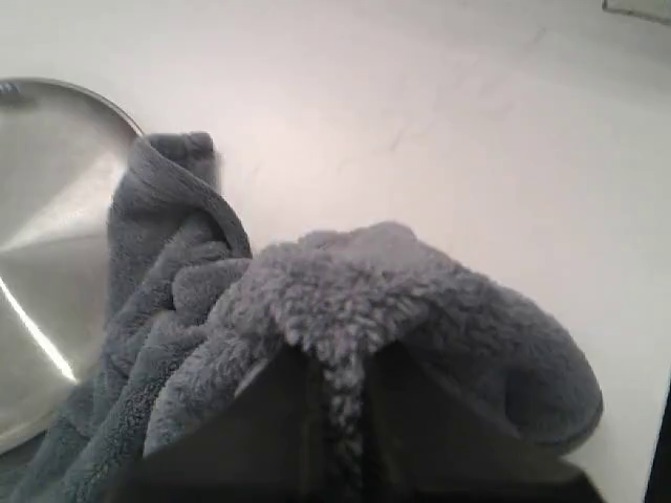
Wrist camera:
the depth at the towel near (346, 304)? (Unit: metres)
0.100 meters
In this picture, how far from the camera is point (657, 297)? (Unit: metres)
0.297 meters
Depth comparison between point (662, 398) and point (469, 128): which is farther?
point (469, 128)
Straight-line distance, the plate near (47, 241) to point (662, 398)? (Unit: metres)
0.384 meters
